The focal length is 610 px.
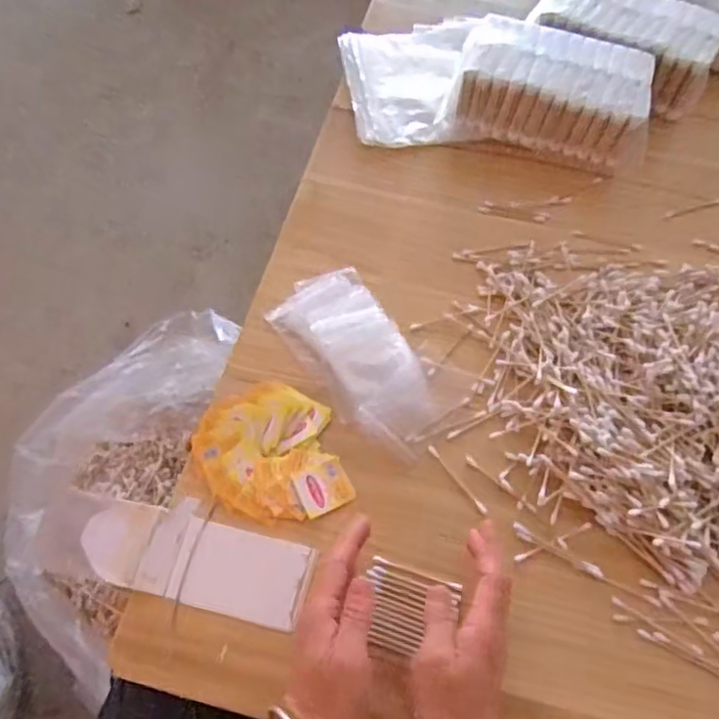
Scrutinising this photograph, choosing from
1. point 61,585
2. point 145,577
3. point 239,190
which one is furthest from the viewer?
point 239,190

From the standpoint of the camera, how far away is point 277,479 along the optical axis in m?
0.492

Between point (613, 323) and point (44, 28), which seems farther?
point (44, 28)

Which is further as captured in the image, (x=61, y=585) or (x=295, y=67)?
(x=295, y=67)

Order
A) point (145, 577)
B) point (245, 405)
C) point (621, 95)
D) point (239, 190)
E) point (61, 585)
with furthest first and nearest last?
point (239, 190) → point (61, 585) → point (621, 95) → point (245, 405) → point (145, 577)

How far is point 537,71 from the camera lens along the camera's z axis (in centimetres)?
62.9

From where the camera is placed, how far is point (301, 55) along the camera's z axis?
155.4 cm

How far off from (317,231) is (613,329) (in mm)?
292

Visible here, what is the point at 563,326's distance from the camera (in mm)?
540

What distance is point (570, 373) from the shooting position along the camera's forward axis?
1.689ft

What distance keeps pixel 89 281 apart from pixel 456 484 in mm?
1061

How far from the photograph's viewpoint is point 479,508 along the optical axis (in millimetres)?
482

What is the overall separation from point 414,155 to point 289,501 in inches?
15.68

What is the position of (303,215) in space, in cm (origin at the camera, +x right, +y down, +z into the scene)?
(-5.5, -14.2, 60.1)

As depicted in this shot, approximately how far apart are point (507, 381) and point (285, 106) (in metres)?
1.144

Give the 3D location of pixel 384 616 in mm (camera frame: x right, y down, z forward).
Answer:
(18, 185, 438)

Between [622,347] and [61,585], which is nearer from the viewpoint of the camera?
[622,347]

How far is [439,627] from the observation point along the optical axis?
0.393 metres

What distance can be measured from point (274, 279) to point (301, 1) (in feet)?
4.598

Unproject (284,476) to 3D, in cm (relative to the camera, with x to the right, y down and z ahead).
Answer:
(-6.0, 9.4, 49.4)

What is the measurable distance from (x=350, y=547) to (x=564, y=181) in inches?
18.31

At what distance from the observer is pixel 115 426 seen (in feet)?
2.921

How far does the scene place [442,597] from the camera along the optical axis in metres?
0.414
